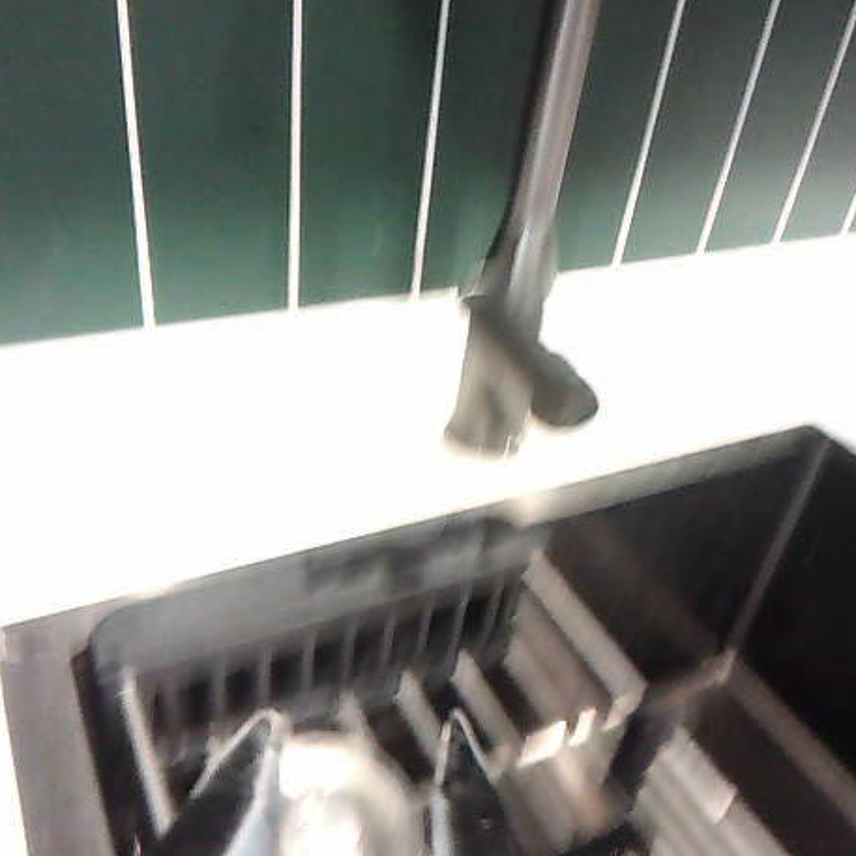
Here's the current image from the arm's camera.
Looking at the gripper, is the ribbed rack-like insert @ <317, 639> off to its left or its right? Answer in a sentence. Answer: To line up with the ribbed rack-like insert @ <317, 639>, the gripper must shift left.
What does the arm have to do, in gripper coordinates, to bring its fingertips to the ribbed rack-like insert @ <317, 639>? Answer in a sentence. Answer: The gripper should go 0.050 m left, 0.195 m down and 0.217 m forward.
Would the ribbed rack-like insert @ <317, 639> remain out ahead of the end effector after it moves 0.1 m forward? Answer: Yes
